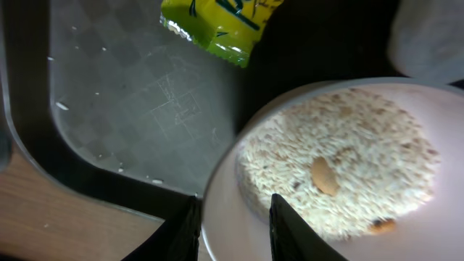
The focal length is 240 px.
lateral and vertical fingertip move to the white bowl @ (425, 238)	right 101 millimeters / down 30 millimeters
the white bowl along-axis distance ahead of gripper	15 millimeters
